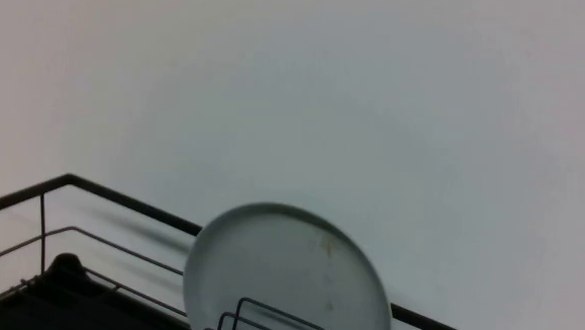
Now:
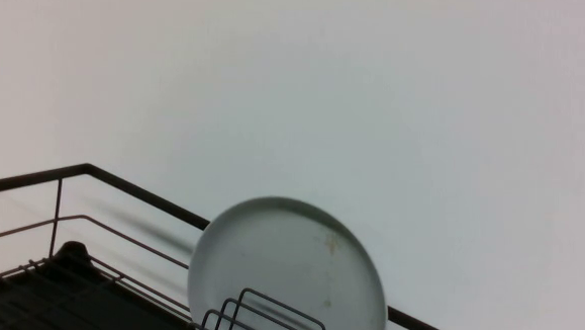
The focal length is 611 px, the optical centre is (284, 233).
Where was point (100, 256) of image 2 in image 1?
[94, 266]
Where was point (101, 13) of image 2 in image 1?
[68, 12]
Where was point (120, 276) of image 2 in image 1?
[116, 286]
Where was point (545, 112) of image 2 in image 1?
[547, 88]
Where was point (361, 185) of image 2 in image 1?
[356, 176]
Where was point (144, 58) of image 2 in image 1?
[118, 56]
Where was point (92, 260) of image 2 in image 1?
[86, 272]
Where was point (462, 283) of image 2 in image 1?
[470, 271]
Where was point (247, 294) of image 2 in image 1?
[244, 303]
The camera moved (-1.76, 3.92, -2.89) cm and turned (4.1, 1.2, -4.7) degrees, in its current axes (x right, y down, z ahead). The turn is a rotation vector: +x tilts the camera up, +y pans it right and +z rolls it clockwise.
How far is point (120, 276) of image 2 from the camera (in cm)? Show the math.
In image 1: (116, 286)
Lens distortion: small
Corrected for the turn = (116, 286) rotated by (-4.1, -1.2, 4.7) degrees = (95, 316)
Parallax in y = 316 − 276 = 40 px
Pixels from centre = 316 − 233 = 83 px
Depth = (focal length × move down − pixels from centre × move ahead) / parallax = (611 × 3.92 − 83 × (-2.89)) / 40 = (2395.12 − (-239.87)) / 40 = 2634.99 / 40 = 65.9 cm
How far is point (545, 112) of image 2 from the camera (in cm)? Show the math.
In image 1: (547, 88)
Lens distortion: small
Corrected for the turn = (547, 88) rotated by (-4.1, -1.2, 4.7) degrees = (538, 155)
Parallax in y = 155 − 112 = 43 px
Pixels from centre = 155 − 233 = -78 px
Depth = (focal length × move down − pixels from centre × move ahead) / parallax = (611 × 3.92 − (-78) × (-2.89)) / 43 = (2395.12 − 225.42) / 43 = 2169.7 / 43 = 50.5 cm
